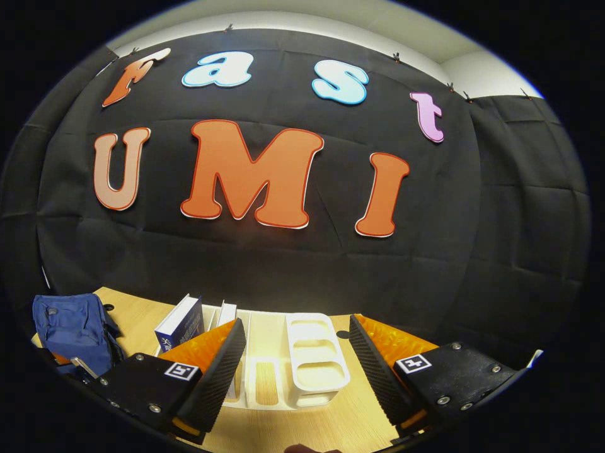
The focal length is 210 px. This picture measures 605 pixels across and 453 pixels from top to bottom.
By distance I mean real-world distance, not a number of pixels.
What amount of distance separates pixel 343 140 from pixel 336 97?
168 millimetres

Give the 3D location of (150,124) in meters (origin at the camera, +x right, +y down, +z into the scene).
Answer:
(-0.434, -0.347, 0.390)

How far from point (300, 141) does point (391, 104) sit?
384 mm

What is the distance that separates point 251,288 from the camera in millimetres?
581

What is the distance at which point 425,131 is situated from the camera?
0.558 m

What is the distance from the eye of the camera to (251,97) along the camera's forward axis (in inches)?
17.35

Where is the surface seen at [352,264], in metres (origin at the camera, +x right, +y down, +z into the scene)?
(0.155, 0.132, 0.602)

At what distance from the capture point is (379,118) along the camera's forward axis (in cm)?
51.8

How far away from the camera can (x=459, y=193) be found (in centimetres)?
63.2

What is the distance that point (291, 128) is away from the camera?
477 mm

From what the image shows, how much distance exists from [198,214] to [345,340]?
24.33 inches

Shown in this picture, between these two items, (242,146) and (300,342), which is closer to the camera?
(300,342)

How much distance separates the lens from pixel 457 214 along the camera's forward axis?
25.50 inches

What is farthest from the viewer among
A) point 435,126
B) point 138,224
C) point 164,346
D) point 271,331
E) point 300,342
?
point 435,126

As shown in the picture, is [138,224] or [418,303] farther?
[418,303]

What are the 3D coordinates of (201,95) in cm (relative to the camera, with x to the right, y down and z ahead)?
(-27.8, -43.1, 40.7)

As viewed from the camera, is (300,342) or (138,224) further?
(138,224)

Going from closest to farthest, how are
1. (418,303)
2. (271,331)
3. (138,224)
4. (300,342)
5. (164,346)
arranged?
(164,346), (300,342), (271,331), (138,224), (418,303)

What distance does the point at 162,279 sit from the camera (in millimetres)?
528

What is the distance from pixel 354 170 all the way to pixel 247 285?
1.616ft

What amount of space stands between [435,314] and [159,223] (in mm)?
1219

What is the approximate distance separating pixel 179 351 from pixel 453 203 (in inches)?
34.89

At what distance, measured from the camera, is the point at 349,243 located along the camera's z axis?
580mm
